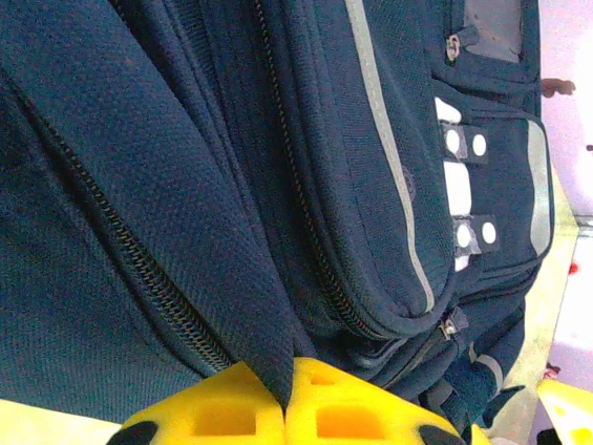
When you look at this picture and think about how far things are from the camera, which would you say is nearer, the navy fabric at pixel column 259, row 321 or point column 71, row 439? Answer in a sentence.
Out of the navy fabric at pixel column 259, row 321 and point column 71, row 439, closest to the camera is the navy fabric at pixel column 259, row 321.
Any idea how far the navy fabric at pixel column 259, row 321 is from point column 575, row 189? I need it in inches. Answer in a sentence.
Measured point to point, the navy fabric at pixel column 259, row 321 and point column 575, row 189 are 28 inches apart.
depth of point column 152, row 109
I need it in inches. Answer in a sentence.
Looking through the camera, point column 152, row 109 is about 3 inches away.
From the camera's point of view, is point column 575, row 189 more than 37 inches away?
No
What's the distance to point column 219, row 253 from the camera position? I need it in inches. Answer in a sentence.
Relative to the camera, point column 219, row 253 sits at a depth of 3 inches.
I'm checking: point column 570, row 313 further than 40 inches from the camera?
No
What distance separates point column 512, row 228 from the camera? I need it in inches. Answer in a sentence.
The distance from the camera to point column 512, row 228 comes out to 12 inches.
